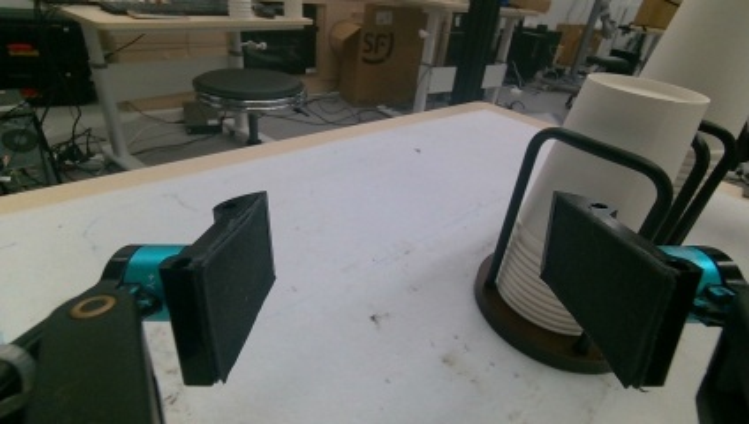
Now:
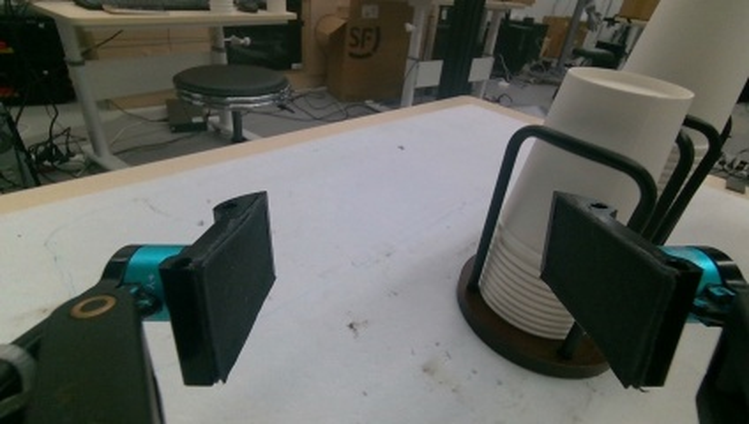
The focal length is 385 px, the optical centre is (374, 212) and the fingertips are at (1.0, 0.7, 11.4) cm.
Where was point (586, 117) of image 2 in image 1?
[605, 120]
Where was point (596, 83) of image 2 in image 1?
[614, 88]
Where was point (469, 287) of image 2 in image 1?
[486, 284]
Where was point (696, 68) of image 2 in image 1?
[713, 75]
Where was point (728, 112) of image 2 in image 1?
[744, 118]
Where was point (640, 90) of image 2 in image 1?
[657, 95]
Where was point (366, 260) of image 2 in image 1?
[386, 257]
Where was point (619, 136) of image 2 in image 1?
[636, 139]
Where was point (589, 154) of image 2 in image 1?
[608, 156]
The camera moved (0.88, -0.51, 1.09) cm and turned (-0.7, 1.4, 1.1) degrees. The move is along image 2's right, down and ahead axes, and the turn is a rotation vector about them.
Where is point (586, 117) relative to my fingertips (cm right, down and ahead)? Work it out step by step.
In image 1: (605, 120)
Lens distortion: small
Without the rotation = (605, 120) rotated by (0.7, -1.4, -1.1) degrees = (591, 112)
Parallax in x = 591 - 586 = 5 px, too small to triangulate
Depth ≈ 17.4 cm
Right of the camera = (x - centre x) × depth / focal length = (586 - 374) × 17.4 / 385 = 9.6 cm
Down from the camera = (y - centre y) × depth / focal length = (117 - 212) × 17.4 / 385 = -4.3 cm
Offset = (right, down, depth) - fingertips = (9.6, -4.3, 17.4) - (1.0, 0.7, 11.4) = (8.6, -5.0, 6.0) cm
If I closed now, would that point be between the fingertips? no
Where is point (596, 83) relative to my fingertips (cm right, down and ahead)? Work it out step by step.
In image 1: (614, 88)
Lens distortion: small
Without the rotation = (614, 88) rotated by (0.7, -1.4, -1.1) degrees = (600, 80)
Parallax in x = 600 - 596 = 4 px, too small to triangulate
Depth ≈ 16.8 cm
Right of the camera = (x - centre x) × depth / focal length = (596 - 374) × 16.8 / 385 = 9.7 cm
Down from the camera = (y - centre y) × depth / focal length = (83 - 212) × 16.8 / 385 = -5.6 cm
Offset = (right, down, depth) - fingertips = (9.7, -5.6, 16.8) - (1.0, 0.7, 11.4) = (8.7, -6.3, 5.4) cm
If I closed now, would that point be between the fingertips? no
